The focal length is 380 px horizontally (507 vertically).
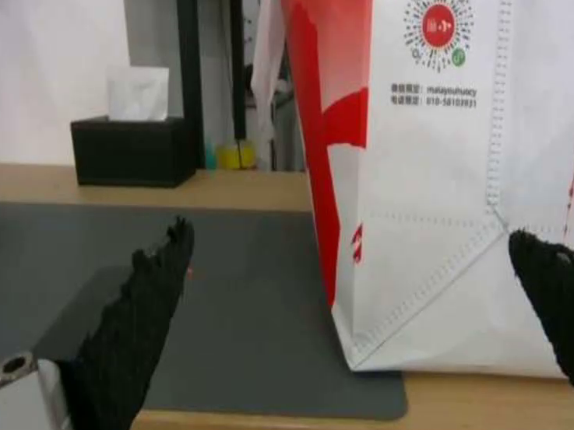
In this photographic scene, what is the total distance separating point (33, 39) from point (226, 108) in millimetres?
593

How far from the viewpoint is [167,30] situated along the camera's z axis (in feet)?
3.32

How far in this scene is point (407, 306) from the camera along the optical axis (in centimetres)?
27.4

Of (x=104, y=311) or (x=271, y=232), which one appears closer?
(x=104, y=311)

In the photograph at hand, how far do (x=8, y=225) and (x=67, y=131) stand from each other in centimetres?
40.5

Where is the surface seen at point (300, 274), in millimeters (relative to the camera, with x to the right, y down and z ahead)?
(17, 55, 455)

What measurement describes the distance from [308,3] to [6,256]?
44.5 centimetres

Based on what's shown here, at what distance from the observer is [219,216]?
62.4cm

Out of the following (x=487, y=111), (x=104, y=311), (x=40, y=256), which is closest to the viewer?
(x=104, y=311)

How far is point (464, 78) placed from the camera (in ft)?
0.80

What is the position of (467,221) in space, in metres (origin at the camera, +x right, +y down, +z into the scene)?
(0.128, 0.004, 0.256)

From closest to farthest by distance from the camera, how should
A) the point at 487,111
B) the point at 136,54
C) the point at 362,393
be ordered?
the point at 487,111, the point at 362,393, the point at 136,54

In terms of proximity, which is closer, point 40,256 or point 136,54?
point 40,256

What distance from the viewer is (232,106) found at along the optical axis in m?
1.46

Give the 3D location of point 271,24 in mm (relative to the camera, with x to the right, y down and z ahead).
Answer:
(-13, -130, 352)

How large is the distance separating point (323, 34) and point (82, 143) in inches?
25.32

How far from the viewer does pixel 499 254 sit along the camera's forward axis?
0.26m

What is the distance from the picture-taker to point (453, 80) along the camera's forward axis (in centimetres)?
24.5

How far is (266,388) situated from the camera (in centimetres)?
29.9

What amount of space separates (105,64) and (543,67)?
0.89m

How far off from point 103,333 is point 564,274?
0.357 feet

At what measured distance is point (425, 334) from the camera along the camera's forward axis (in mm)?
276
